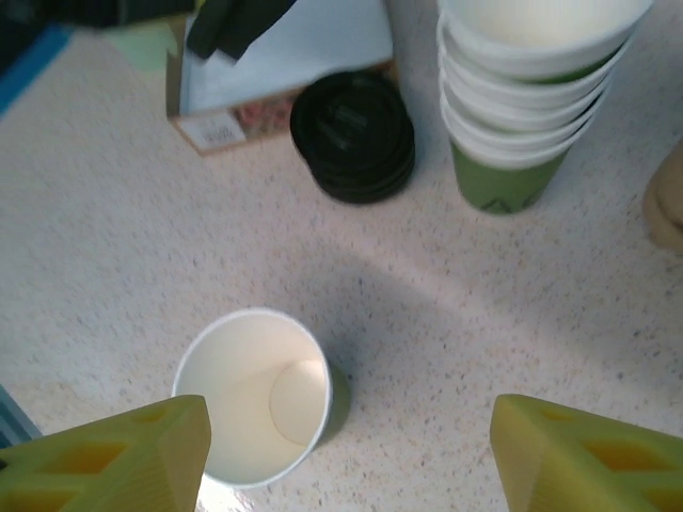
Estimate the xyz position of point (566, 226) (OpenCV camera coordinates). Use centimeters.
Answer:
(16.9, -2.5, 31.4)

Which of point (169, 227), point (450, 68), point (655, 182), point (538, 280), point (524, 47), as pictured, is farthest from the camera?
point (169, 227)

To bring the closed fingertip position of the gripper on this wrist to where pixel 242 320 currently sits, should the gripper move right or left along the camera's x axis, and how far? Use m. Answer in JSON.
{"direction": "left", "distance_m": 0.057}

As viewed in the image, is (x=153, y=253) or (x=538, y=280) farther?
(x=153, y=253)

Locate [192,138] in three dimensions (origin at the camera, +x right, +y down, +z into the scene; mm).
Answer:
(-141, -115, 391)

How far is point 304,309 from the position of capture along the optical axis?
33.9 centimetres

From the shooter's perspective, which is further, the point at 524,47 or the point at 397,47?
the point at 397,47

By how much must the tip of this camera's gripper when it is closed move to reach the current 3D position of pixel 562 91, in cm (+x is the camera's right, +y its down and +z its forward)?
(9.3, -10.7, 8.5)

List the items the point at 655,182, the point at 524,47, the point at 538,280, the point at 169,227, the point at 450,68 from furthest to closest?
the point at 169,227 > the point at 538,280 > the point at 655,182 > the point at 450,68 > the point at 524,47

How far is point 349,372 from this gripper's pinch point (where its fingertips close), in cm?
22.5

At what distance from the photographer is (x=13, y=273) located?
426 millimetres

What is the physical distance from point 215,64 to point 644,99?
0.396 m

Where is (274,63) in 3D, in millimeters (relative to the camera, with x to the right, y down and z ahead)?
(-68, -197, 416)

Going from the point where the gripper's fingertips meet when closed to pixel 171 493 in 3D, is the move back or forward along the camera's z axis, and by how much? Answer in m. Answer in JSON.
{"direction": "back", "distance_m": 0.017}

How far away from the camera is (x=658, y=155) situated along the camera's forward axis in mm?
316

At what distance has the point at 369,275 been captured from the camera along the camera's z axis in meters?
0.336

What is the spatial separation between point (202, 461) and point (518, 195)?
25.5 cm

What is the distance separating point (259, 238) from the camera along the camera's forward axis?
0.372 m

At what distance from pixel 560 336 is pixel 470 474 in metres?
0.112

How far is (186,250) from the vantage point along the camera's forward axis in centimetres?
38.6

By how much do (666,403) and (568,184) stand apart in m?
0.166

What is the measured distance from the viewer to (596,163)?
12.81 inches

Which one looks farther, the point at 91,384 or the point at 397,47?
the point at 397,47

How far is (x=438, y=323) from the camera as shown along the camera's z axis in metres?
0.311

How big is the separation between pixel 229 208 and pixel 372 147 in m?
0.151

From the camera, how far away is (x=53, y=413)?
0.357 meters

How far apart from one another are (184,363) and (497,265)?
8.99 inches
